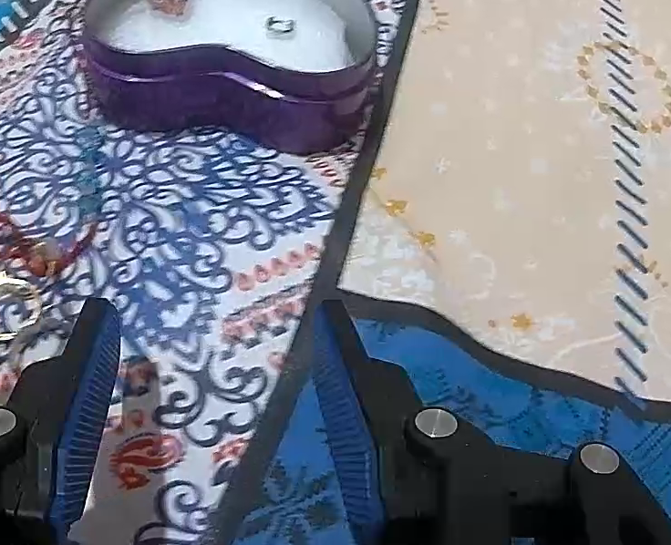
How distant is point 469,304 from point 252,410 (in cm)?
7.0

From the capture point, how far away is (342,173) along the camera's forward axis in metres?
0.177

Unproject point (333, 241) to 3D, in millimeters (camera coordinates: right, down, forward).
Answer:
(-1, -8, 158)

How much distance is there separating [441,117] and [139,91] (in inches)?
4.25

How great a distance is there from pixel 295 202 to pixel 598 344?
10.5 centimetres

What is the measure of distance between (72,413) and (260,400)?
5.9cm

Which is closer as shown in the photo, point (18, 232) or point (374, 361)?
point (374, 361)

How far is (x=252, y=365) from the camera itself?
0.138 metres

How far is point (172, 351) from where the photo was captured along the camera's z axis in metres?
0.139

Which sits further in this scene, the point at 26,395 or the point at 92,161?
the point at 92,161

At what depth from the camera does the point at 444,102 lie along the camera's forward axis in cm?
20.4

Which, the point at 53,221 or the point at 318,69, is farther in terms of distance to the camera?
the point at 318,69

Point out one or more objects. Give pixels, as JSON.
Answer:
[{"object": "small ring", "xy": [280, 24]}, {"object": "purple heart tin", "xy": [234, 49]}]

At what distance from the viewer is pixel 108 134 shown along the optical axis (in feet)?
0.579

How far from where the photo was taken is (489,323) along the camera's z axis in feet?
0.529

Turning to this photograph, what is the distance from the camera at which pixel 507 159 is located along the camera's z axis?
0.640ft

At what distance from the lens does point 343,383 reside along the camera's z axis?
10.1 cm

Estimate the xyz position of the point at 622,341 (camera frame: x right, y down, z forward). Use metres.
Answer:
(0.093, 0.025, 0.165)
